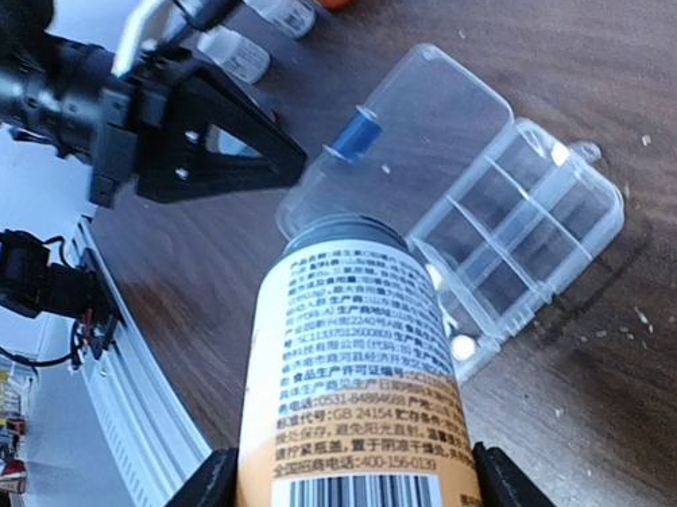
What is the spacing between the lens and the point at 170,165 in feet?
0.706

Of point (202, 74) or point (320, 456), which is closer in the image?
point (320, 456)

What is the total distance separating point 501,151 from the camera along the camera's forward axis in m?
0.209

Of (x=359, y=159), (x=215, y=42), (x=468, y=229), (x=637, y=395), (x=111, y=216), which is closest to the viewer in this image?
(x=637, y=395)

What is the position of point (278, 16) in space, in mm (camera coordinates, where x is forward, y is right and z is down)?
(339, -50, -193)

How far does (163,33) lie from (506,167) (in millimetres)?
183

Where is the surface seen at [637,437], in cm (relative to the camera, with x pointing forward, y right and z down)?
(13.7, 11.1, 7.1)

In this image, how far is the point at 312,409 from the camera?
81mm

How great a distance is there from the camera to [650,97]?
0.160 meters

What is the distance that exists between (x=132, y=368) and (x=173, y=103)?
0.308m

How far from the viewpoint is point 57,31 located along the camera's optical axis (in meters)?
0.534

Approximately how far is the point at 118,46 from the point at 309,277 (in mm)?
678

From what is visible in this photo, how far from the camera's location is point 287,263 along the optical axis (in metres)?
0.118

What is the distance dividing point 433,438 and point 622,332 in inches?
4.65

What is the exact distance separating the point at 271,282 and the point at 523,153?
0.471ft

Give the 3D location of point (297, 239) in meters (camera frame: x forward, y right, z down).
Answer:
(0.125, -0.011, -0.004)

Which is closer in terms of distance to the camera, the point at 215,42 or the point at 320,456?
the point at 320,456

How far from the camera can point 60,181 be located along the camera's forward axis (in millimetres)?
633

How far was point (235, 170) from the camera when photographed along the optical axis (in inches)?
9.17

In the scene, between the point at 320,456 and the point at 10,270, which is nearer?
the point at 320,456

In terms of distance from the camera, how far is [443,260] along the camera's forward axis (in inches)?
8.46

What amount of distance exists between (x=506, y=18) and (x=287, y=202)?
0.603ft

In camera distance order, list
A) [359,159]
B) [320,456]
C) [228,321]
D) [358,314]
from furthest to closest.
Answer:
[228,321] > [359,159] > [358,314] > [320,456]
